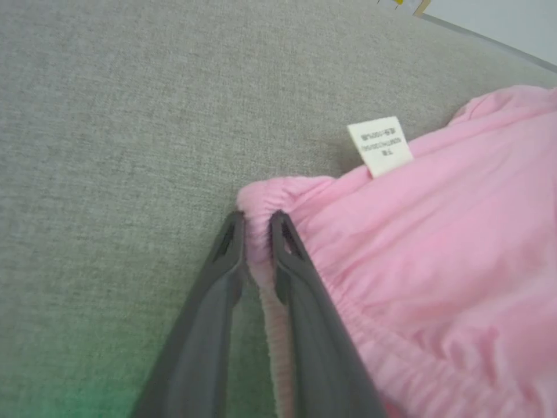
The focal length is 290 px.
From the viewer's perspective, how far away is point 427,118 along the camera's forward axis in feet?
0.54

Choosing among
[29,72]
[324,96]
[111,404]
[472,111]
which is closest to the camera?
[111,404]

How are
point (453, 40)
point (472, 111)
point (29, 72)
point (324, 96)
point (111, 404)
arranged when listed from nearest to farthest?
point (111, 404) → point (29, 72) → point (324, 96) → point (472, 111) → point (453, 40)

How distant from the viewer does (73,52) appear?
0.11m

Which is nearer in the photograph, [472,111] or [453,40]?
[472,111]

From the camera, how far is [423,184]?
0.476 feet

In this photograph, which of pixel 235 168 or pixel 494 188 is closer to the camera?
pixel 235 168

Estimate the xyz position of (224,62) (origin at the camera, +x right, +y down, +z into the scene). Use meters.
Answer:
(-0.026, -0.071, 0.131)

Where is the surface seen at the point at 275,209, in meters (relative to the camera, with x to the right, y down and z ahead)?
(-0.001, 0.000, 0.109)

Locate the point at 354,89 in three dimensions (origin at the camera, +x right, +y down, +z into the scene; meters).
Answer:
(0.040, -0.064, 0.153)

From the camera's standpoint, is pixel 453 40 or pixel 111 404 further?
pixel 453 40

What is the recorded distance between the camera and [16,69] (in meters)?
0.10

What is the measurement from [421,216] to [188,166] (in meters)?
0.11

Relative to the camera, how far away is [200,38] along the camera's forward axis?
13.3cm

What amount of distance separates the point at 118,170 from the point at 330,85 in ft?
0.36

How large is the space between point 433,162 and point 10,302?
183 millimetres

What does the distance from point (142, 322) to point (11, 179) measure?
0.07 m

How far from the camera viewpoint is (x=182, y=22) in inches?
5.25

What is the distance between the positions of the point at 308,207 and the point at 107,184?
3.08 inches

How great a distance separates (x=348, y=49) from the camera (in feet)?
0.54

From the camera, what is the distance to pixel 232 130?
118 mm

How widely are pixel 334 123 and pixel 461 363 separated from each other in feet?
0.37

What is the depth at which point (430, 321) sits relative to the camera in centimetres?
12.2
